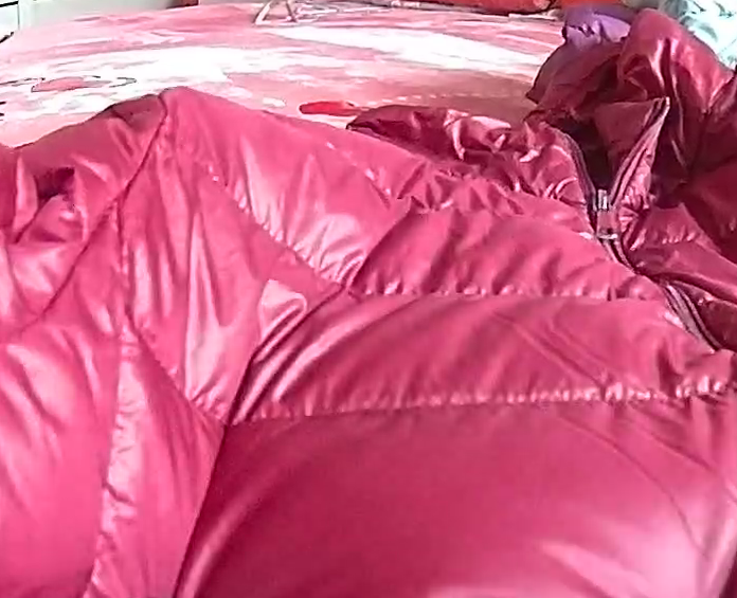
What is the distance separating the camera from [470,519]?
5.63 inches

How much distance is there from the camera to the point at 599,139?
32.7 cm

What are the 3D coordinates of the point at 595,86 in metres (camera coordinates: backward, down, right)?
(-0.352, -0.102, 0.102)

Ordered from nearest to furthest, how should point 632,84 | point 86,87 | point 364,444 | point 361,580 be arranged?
point 361,580 → point 364,444 → point 632,84 → point 86,87

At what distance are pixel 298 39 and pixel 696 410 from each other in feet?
2.440

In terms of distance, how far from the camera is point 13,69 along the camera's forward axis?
724 mm

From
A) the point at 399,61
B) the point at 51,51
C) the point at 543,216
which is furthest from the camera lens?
the point at 51,51

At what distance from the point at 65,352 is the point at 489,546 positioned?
0.085 m

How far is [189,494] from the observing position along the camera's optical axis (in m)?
0.150

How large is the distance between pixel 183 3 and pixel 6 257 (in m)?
2.434

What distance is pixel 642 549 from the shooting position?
13.9 cm

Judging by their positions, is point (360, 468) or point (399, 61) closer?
point (360, 468)

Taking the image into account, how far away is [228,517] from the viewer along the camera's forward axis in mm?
151

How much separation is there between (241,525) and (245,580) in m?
0.012

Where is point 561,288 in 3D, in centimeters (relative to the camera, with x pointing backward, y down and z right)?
(-22.7, -0.4, 5.6)

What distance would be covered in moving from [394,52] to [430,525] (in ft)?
2.286

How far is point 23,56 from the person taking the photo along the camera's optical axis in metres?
0.819

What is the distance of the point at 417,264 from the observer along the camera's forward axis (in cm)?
21.8

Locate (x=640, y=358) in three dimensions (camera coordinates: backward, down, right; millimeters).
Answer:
(-190, 14, 67)

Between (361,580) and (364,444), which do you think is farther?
(364,444)

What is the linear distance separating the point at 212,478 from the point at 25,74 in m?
0.638

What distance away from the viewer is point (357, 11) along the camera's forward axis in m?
1.246

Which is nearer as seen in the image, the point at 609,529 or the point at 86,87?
the point at 609,529
